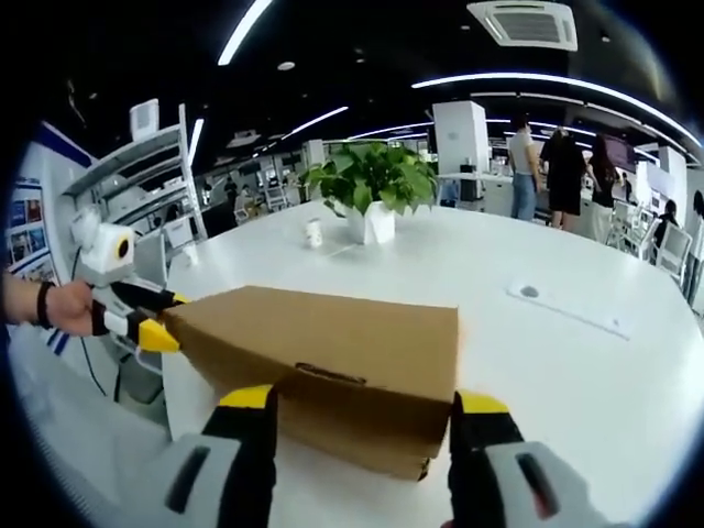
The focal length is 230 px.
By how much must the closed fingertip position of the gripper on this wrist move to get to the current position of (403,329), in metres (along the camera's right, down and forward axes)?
(0.016, -0.025, 0.018)

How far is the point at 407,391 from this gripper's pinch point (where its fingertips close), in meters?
0.039

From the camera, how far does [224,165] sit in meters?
4.801

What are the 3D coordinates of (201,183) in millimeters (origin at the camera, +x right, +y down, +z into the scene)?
(-4169, -2607, 4578)

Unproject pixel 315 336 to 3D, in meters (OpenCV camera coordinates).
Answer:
(-0.029, 0.034, 0.142)

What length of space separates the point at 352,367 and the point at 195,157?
265.89 inches

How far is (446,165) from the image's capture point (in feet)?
15.587

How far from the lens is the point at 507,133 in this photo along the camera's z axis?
4.214 metres

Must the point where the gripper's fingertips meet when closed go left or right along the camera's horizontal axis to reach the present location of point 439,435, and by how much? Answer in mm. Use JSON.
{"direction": "right", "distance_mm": 25}

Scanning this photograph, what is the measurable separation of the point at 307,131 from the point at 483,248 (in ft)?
21.364

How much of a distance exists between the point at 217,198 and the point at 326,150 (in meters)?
3.192

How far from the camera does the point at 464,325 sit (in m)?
0.326

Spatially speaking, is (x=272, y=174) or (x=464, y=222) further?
(x=272, y=174)

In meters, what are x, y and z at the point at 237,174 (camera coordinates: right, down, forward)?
(-3.326, -2.905, 5.052)

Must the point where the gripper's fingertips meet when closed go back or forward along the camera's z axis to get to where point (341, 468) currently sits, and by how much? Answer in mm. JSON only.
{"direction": "forward", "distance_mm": 41}

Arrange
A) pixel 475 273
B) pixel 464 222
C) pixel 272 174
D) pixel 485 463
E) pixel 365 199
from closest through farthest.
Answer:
pixel 485 463 < pixel 475 273 < pixel 365 199 < pixel 464 222 < pixel 272 174

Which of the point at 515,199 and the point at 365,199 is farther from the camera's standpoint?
the point at 515,199

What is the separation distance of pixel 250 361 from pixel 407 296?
1.082ft

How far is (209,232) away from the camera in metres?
2.016

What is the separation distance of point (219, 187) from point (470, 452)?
665.3cm

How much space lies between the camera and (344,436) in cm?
11.3

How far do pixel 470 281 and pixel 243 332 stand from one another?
16.46 inches

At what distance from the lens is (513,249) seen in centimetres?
54.0

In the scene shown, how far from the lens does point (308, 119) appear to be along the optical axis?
4.601 m

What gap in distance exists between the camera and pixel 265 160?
5.390 m

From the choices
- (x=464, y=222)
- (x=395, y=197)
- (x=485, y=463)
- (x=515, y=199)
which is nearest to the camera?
(x=485, y=463)

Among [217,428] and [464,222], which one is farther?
[464,222]
